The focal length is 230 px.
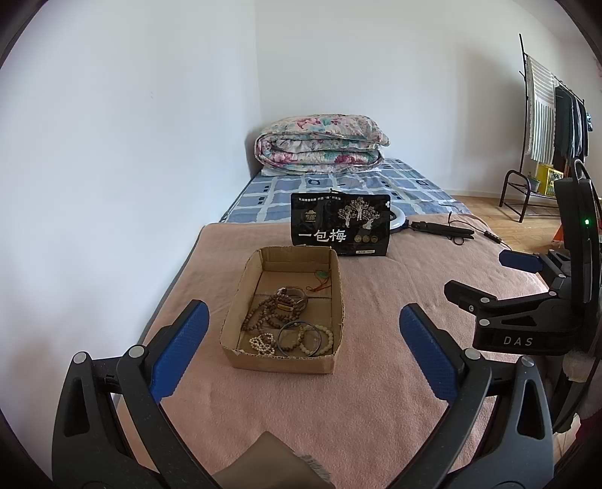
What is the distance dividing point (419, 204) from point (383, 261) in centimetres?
45.5

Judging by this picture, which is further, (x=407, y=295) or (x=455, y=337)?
(x=407, y=295)

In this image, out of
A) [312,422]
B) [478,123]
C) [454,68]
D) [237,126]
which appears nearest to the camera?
[312,422]

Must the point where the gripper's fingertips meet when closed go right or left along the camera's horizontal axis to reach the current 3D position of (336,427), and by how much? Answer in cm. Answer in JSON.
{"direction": "right", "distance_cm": 4.5}

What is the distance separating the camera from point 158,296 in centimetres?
43.9

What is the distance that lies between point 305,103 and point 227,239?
4.256ft

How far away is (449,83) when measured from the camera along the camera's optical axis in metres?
1.285

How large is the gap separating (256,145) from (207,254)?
764 millimetres

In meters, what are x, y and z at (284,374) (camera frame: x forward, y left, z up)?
(0.304, 0.026, -0.206)

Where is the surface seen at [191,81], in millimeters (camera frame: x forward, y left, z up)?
(529, 335, 471)

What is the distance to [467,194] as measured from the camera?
69.58 inches

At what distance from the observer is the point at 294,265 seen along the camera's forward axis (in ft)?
1.658

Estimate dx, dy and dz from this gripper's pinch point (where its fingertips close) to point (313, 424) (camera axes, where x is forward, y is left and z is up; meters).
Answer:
(0.102, -0.016, -0.212)

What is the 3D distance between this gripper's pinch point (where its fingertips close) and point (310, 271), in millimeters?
378

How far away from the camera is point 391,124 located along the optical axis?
1.521 m

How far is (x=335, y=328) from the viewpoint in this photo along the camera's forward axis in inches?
13.55

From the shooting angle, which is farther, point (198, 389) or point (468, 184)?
point (468, 184)

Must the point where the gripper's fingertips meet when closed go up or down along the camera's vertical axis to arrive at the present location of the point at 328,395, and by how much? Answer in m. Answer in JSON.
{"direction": "down", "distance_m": 0.188}

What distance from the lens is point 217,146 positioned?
790 millimetres

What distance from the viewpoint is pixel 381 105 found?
1.454 metres

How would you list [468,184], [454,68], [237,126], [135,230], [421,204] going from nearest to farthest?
[135,230]
[421,204]
[237,126]
[454,68]
[468,184]

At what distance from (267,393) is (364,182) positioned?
1028mm

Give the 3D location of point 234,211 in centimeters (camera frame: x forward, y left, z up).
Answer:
(87.2, 26.1, 9.7)

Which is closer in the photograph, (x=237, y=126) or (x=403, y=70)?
(x=237, y=126)

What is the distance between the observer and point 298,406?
0.256 metres

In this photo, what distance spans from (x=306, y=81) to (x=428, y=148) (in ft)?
3.585

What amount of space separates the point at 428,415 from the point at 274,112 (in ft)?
5.817
